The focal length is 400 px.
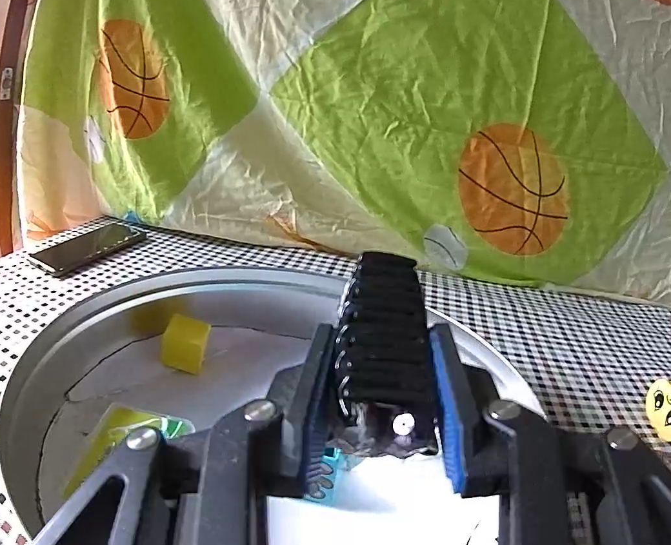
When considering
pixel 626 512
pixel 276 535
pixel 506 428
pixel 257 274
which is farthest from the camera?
pixel 257 274

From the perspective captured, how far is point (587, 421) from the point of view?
250mm

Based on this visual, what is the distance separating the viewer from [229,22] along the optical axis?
0.401 m

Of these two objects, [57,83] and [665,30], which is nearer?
[665,30]

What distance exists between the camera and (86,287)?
0.346 metres

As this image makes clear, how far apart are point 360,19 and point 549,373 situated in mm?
419

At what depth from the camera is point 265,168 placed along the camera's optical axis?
47.7 centimetres

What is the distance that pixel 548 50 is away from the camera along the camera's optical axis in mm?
356

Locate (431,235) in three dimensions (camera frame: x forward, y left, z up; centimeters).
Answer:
(48.3, -12.0, 4.6)

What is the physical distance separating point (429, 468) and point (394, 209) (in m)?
0.331

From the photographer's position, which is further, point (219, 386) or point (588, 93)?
point (588, 93)

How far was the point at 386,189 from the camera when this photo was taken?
462mm

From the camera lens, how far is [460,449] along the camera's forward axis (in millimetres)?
73

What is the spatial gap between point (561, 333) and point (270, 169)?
0.399 metres

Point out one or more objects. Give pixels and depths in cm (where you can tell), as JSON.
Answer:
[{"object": "ribbed black clip", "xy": [383, 331], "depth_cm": 11.5}, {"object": "metal tin", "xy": [29, 375]}]

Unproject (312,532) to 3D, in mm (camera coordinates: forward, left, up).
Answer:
(163, 15, -127)

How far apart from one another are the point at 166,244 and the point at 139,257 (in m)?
0.055

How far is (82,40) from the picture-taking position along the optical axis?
41.7cm
